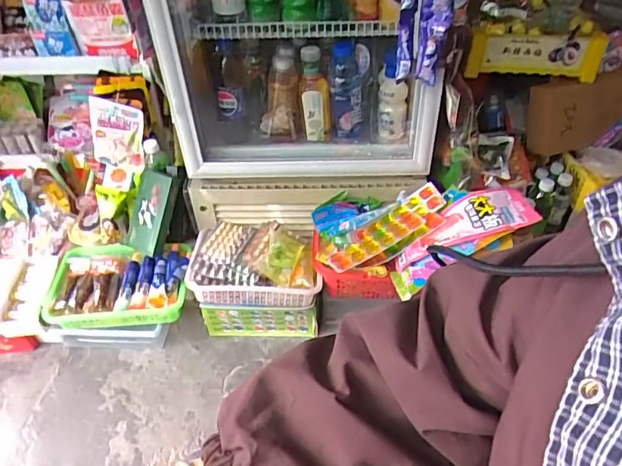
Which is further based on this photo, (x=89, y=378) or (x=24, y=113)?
(x=24, y=113)

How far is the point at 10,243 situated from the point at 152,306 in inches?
15.63

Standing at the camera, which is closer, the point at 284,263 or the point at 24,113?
the point at 284,263

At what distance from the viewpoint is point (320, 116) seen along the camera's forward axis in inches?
41.31

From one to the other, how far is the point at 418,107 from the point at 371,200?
0.210 metres

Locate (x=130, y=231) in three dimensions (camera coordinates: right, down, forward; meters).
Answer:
(-0.394, -0.003, 1.099)

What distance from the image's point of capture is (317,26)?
2.995 feet

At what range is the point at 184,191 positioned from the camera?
106.1 centimetres

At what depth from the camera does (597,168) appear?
1.047 m

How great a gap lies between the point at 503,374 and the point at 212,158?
0.833m

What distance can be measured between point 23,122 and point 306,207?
0.715m

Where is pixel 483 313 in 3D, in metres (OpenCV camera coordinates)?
(0.114, 0.053, 0.320)

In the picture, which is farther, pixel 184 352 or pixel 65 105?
pixel 65 105

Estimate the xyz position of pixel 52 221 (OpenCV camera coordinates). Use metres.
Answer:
(-0.594, -0.027, 1.164)

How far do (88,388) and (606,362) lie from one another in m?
1.036

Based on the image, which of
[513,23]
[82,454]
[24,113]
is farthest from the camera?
[24,113]

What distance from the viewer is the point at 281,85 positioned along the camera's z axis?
100.6cm

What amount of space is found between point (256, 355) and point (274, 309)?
0.373ft

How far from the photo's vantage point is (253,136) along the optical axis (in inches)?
44.17

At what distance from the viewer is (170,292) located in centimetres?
101.1

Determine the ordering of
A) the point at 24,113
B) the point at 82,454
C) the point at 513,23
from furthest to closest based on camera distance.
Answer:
the point at 24,113 → the point at 513,23 → the point at 82,454

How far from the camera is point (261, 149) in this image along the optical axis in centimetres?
104.0

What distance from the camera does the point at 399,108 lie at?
102.4 cm
